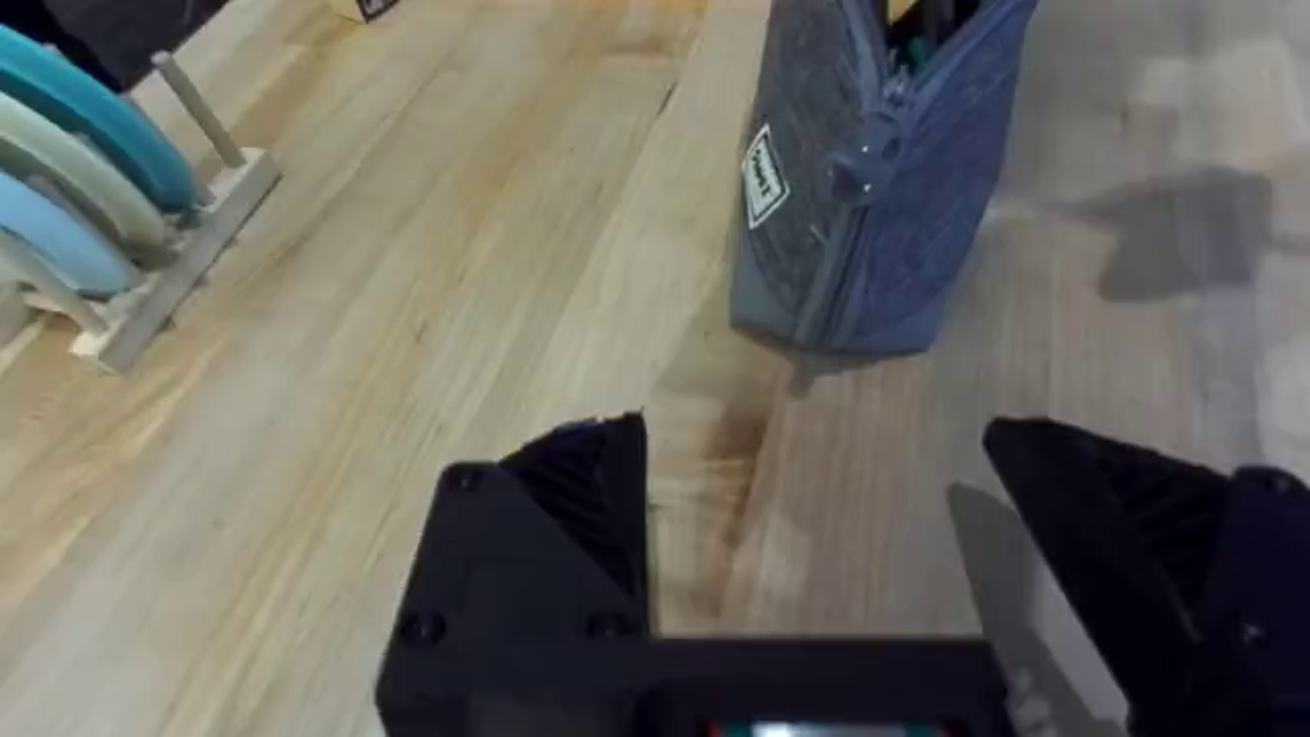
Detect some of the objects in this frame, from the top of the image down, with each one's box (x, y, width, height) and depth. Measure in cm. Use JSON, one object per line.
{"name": "gray fabric pencil case", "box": [731, 0, 305, 354], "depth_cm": 21.2}
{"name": "blue plate", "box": [0, 25, 194, 188], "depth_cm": 26.1}
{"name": "cream plate", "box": [0, 92, 170, 156], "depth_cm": 25.8}
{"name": "blue plate", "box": [0, 172, 133, 125], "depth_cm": 27.8}

